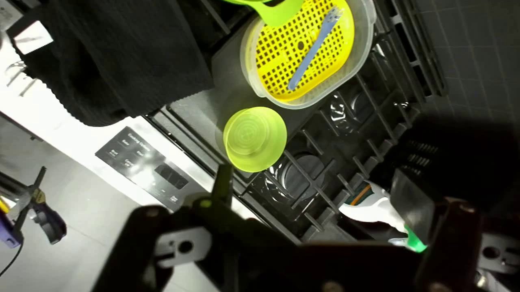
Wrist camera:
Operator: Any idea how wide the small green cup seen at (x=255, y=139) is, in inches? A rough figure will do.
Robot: Approx. 5 inches.
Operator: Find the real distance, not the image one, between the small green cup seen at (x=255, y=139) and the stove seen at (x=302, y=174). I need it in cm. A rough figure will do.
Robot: Approx. 18 centimeters.
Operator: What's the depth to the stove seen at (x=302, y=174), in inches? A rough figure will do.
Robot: Approx. 27 inches.
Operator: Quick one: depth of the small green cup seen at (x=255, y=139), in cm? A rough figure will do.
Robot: Approx. 57 centimeters.
